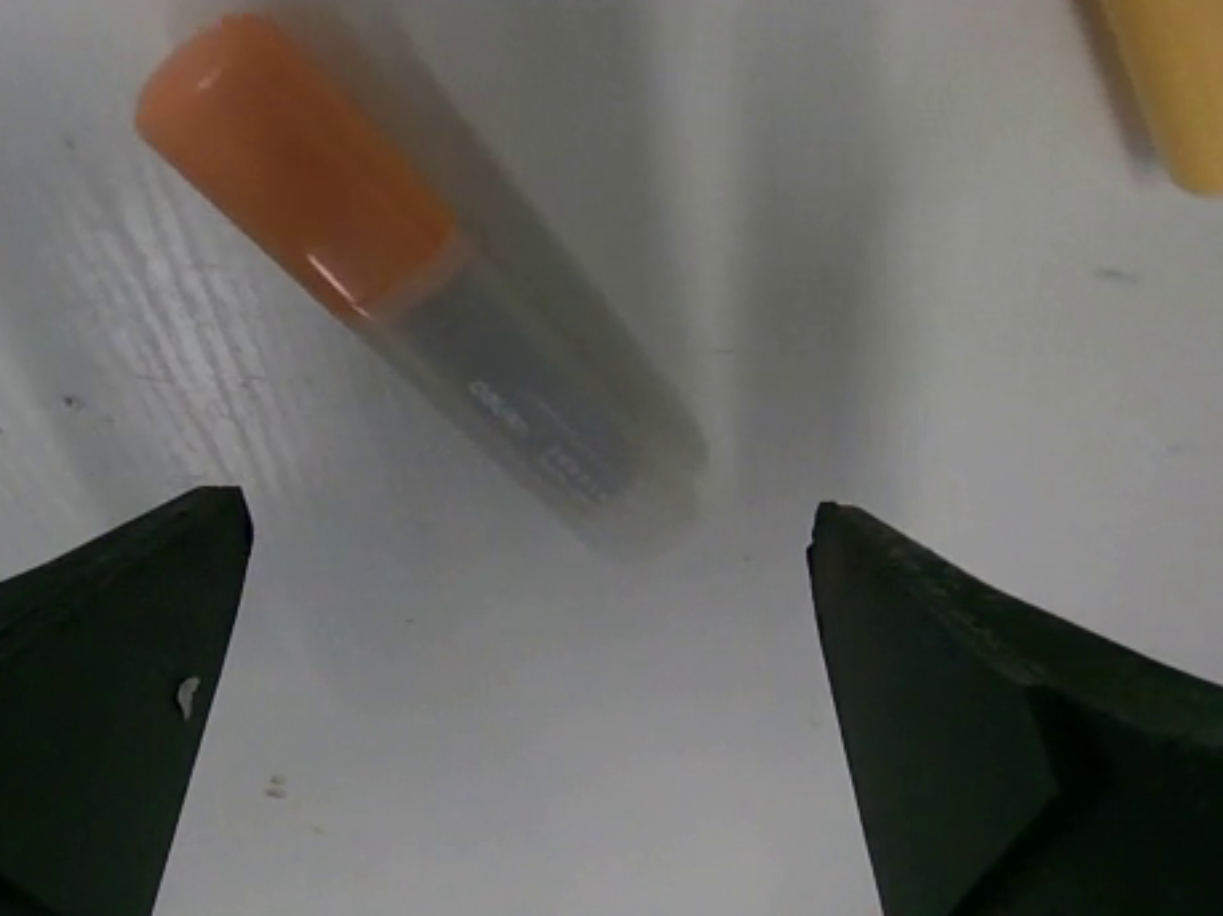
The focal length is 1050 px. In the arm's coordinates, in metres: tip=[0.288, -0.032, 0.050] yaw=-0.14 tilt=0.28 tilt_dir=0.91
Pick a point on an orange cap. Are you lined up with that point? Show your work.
Orange cap: pixel (238, 110)
Spot straight below the gripper: (504, 410)
Offset right in the picture ≈ -0.032 m
Offset up in the picture ≈ 0.053 m
Picture right, in the arm's axes = (cos(yaw), sin(yaw)) = (cos(-0.14), sin(-0.14)) = (0.990, -0.140)
Picture up, in the arm's axes = (-sin(yaw), cos(yaw)) = (0.140, 0.990)
Move = offset right × picture right + offset up × picture up = -0.032 × (0.990, -0.140) + 0.053 × (0.140, 0.990) = (-0.024, 0.057) m
Goal = tip + move = (0.288, -0.032) + (-0.024, 0.057) = (0.264, 0.025) m
Distance to move = √((-0.024)² + 0.057²) = 0.062 m
Lined up (within 0.02 m)? 0.062 ≥ 0.02, so no
